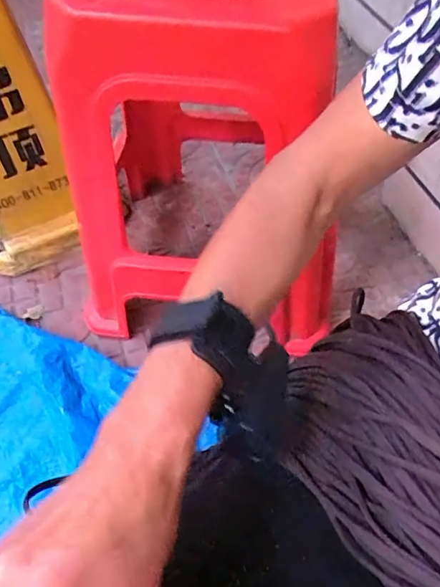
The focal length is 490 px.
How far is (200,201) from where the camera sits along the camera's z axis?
1017 millimetres

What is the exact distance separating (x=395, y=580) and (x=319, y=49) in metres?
0.477

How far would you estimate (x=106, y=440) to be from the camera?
0.225m

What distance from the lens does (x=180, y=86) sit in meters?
0.505

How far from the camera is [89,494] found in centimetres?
20.6

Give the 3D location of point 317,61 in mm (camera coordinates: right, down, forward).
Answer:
(103, -244, 517)

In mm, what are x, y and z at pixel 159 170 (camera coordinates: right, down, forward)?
(-120, -246, 1000)

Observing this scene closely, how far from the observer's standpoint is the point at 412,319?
38.3cm

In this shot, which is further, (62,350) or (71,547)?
(62,350)

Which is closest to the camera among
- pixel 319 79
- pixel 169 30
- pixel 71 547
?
pixel 71 547

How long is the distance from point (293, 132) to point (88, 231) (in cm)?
31.3

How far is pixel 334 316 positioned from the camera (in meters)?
0.839

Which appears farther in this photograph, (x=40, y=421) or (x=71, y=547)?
(x=40, y=421)

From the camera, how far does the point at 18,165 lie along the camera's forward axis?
82.3 centimetres

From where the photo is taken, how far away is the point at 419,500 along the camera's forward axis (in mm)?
263

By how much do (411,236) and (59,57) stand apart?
26.38 inches

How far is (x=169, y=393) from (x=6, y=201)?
2.371 feet

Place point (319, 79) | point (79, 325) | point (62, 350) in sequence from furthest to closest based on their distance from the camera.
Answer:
point (79, 325)
point (62, 350)
point (319, 79)

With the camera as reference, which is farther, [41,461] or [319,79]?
[41,461]

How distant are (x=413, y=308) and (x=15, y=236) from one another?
72.0 centimetres

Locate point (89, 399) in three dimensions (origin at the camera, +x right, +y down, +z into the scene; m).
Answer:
(-0.186, 0.153, 0.718)

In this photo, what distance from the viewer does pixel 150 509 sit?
20.3cm

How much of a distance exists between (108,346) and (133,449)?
1.972 ft
